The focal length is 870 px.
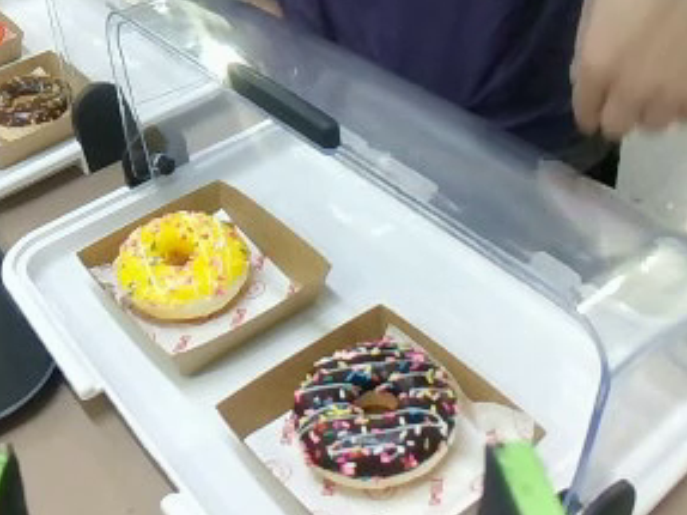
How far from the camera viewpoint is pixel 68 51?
0.797 m

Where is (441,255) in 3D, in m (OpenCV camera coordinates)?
(0.071, -0.001, 0.623)

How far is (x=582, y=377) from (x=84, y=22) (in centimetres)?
50.3

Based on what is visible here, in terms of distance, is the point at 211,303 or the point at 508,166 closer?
the point at 508,166

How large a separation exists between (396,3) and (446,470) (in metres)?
0.383

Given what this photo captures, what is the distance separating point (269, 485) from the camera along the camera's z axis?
482 millimetres

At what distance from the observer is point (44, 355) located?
572 millimetres

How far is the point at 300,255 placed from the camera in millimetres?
595

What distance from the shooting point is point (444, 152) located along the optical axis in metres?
0.437

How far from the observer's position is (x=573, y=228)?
383 mm

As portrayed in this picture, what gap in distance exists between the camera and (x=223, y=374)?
54.8 cm

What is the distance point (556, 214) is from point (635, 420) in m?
0.106

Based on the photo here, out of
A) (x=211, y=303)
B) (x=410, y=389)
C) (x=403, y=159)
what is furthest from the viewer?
(x=211, y=303)

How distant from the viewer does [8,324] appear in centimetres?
59.5

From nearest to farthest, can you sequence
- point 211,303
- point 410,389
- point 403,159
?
1. point 403,159
2. point 410,389
3. point 211,303

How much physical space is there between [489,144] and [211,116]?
316 mm

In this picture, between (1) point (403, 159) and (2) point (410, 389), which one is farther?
(2) point (410, 389)

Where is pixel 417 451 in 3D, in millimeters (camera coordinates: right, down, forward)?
(41, 104, 456)

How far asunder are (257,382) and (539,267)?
20.8cm

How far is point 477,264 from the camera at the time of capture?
611 millimetres

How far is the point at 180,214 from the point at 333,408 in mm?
215

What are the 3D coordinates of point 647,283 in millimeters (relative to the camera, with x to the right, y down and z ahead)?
(132, 13, 359)
